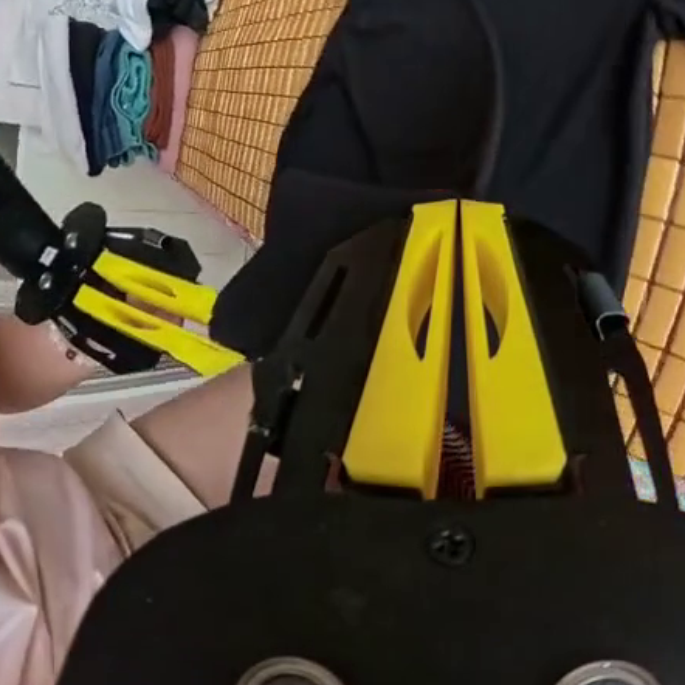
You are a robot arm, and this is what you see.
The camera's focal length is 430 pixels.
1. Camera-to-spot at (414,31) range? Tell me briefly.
29.9 cm.
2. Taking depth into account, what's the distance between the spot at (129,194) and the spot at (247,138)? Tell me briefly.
Somewhere around 92.3 cm.
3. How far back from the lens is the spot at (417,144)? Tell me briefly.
32.0 cm, roughly.
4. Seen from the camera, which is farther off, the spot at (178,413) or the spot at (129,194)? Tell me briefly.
Farther: the spot at (129,194)
